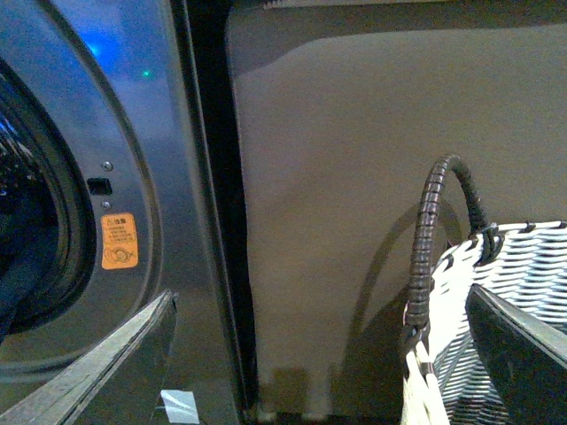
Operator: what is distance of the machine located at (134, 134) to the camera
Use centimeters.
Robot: approx. 26.9 centimeters
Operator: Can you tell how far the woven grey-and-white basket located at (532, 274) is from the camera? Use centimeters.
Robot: approx. 30.2 centimeters
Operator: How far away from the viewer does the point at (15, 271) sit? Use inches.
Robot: approx. 14.2 inches
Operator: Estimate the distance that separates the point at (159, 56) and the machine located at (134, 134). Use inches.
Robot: approx. 2.4 inches
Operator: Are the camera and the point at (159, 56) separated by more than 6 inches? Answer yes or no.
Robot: yes
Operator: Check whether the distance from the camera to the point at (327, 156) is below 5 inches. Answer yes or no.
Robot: no
